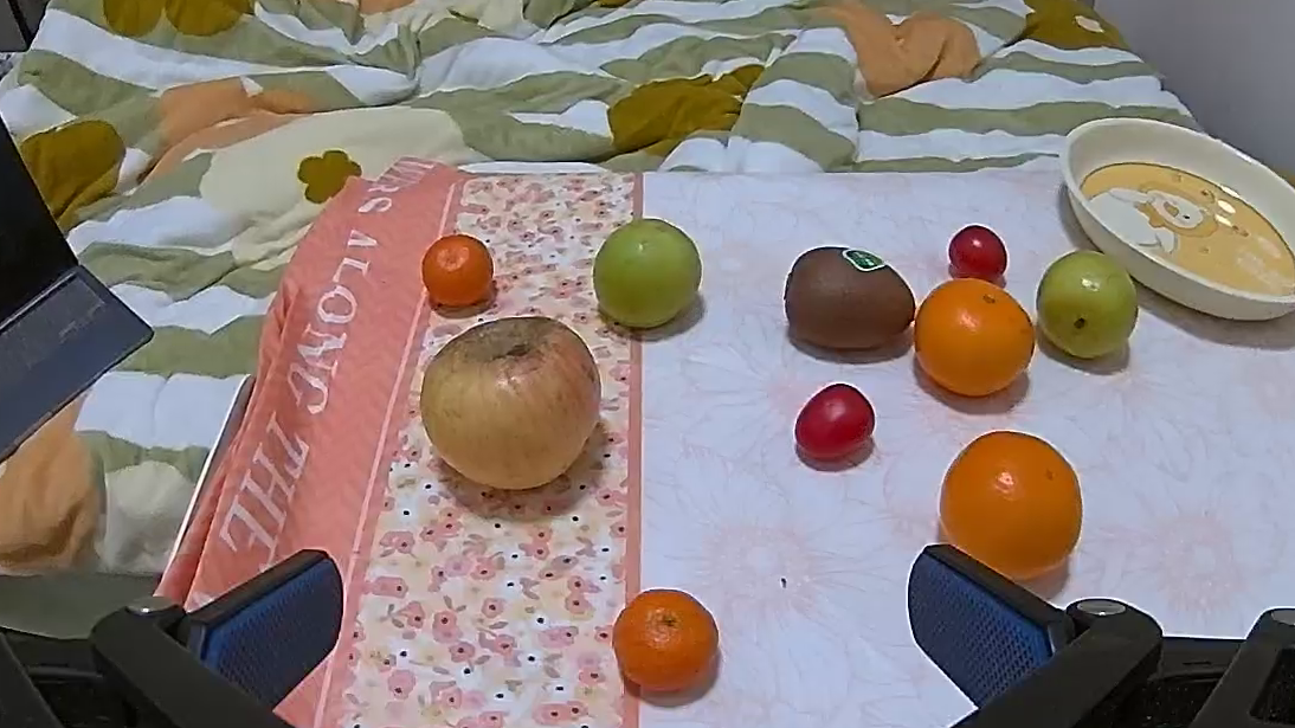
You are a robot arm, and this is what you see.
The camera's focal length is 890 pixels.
gripper opening for the kiwi: 6.2 centimeters
depth reading for the striped quilt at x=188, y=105: 93.5 centimeters
viewer distance to the kiwi: 39.7 centimeters
d(the striped quilt at x=188, y=105, the kiwi at x=846, y=297): 86.8 centimeters
